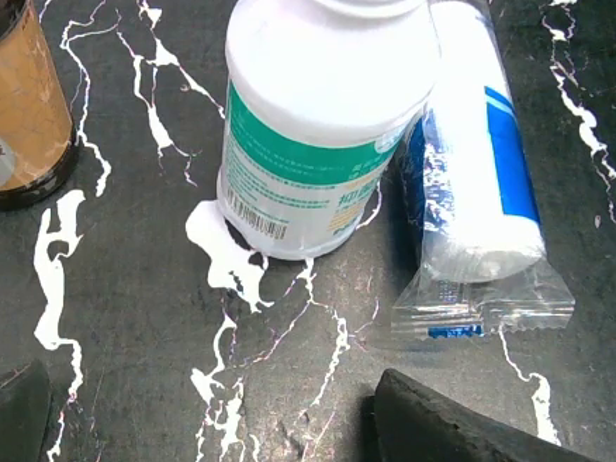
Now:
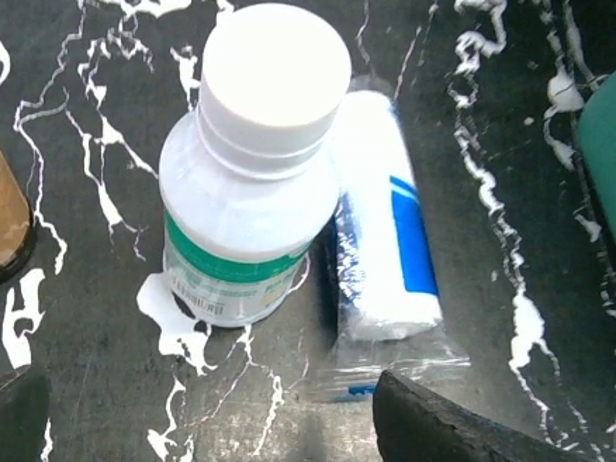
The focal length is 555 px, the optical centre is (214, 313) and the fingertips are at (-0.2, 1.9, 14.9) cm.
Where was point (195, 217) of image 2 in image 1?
[268, 84]
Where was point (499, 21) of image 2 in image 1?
out of view
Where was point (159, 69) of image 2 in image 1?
out of view
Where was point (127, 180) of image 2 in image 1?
[180, 103]
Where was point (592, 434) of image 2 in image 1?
out of view
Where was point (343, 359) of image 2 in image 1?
[424, 296]
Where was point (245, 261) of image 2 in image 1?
[323, 145]
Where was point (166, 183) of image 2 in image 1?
[236, 48]
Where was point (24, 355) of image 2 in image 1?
[57, 280]
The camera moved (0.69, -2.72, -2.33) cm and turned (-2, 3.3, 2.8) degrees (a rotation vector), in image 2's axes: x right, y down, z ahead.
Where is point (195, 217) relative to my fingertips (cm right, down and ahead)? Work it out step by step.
Match in image 1: (268, 84)
Lens distortion: small
Without the rotation = (268, 84) rotated by (2, -3.3, -2.8) degrees = (225, 60)
Shift in y = 60 - 217 = -157 px
Pixels from centre = 60 - 313 = -253 px
Depth = (focal length * move down - pixels from centre * move ahead) / shift = (555 * (-2.72) - (-253) * (-2.33)) / (-157) = (-1509.6 - 589.49) / (-157) = -2099.09 / (-157) = 13.4 cm
Right of the camera = (x - centre x) * depth / focal length = (195 - 214) * 13.4 / 555 = -0.5 cm
Down from the camera = (y - centre y) * depth / focal length = (217 - 313) * 13.4 / 555 = -2.3 cm
From the fingertips = (right, down, depth) - fingertips = (-0.5, -2.3, 13.4) - (-0.2, 1.9, 14.9) = (-0.3, -4.2, -1.5) cm
Between the fingers? no
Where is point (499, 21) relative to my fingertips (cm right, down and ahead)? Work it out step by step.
Match in image 1: out of view, so can't triangulate
Depth ≈ 24.1 cm
Right of the camera ≈ 12.6 cm
Down from the camera ≈ -12.9 cm
From the fingertips = (right, down, depth) - fingertips = (12.6, -12.9, 24.1) - (-0.2, 1.9, 14.9) = (12.8, -14.8, 9.2) cm
Between the fingers? no
